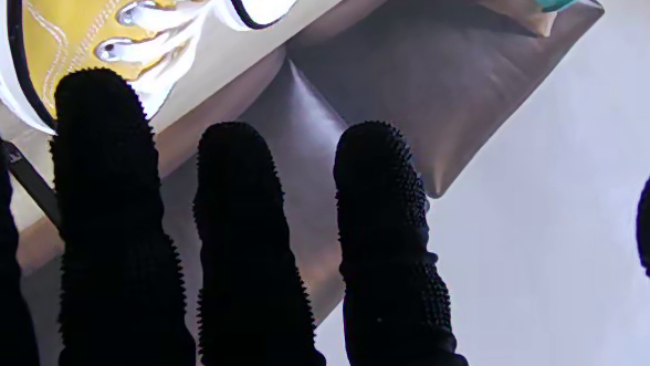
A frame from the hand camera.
Q1. Checking: how far is the spot at [349, 85] from the spot at [637, 45]? Use centimetres.
A1. About 35.8 centimetres apart.

Q2. So how far away from us is the spot at [115, 144] in this picture? Use centimetres.
A2. The camera is 8.6 centimetres from the spot at [115, 144].

Q3. Compare the spot at [349, 85] with the spot at [637, 45]: which one is closer to the camera?
A3. It's the spot at [349, 85].

